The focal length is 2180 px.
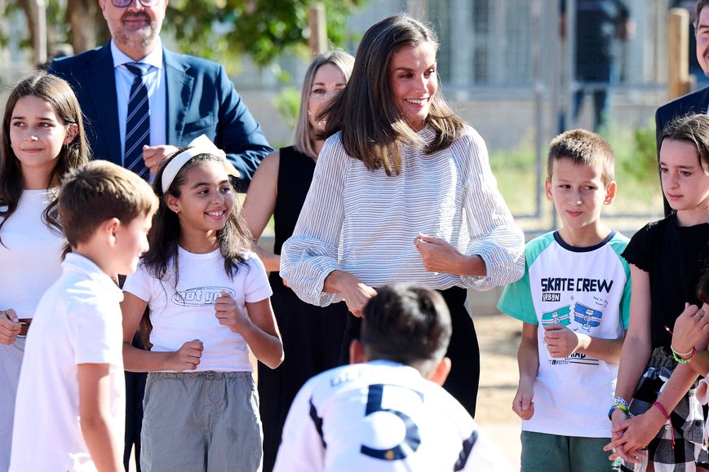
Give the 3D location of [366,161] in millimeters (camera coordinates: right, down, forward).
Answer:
(38, -229, 6721)

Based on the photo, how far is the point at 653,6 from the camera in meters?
20.3

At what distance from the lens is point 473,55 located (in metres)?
21.1

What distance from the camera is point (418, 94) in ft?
22.3

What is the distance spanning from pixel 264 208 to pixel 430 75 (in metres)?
1.69

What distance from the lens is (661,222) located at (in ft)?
24.5

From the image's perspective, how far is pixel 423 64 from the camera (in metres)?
6.81

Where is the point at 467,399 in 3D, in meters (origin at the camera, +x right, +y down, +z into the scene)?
(0.36, 0.51, 6.85)

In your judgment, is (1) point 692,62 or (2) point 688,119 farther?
(1) point 692,62

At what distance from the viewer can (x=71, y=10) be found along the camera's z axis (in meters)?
22.2

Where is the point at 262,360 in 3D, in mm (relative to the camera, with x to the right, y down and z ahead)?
(-309, 419, 7335)

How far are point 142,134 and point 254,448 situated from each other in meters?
2.08

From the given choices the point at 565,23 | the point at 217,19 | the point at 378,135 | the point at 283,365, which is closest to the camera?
the point at 378,135

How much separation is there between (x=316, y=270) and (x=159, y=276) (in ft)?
2.94

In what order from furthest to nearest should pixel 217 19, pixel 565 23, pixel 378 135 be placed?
pixel 217 19, pixel 565 23, pixel 378 135

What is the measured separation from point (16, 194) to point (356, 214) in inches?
53.3

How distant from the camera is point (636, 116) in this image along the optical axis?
2087 centimetres

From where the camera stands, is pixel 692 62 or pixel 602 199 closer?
pixel 602 199

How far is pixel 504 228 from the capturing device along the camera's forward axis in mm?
6859

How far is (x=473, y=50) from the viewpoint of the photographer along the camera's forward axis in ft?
69.5

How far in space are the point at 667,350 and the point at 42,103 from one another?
2.30m

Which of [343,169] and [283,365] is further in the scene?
[283,365]

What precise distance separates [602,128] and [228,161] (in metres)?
11.9
